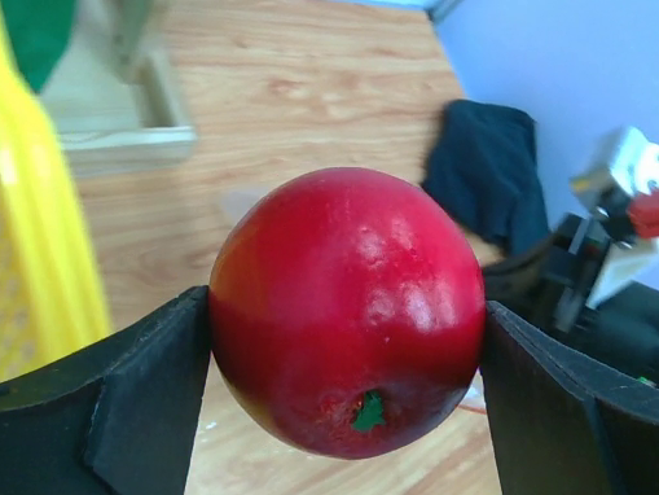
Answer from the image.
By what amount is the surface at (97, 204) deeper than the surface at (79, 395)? Roughly 388 mm
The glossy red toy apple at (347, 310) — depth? Roughly 112 mm
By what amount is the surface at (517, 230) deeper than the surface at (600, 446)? Roughly 629 mm
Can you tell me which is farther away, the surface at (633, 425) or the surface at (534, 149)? The surface at (534, 149)
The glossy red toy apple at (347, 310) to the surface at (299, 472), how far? Roughly 408 mm
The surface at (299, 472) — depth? Roughly 469 mm
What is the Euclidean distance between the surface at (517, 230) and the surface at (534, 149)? Roughly 199 mm
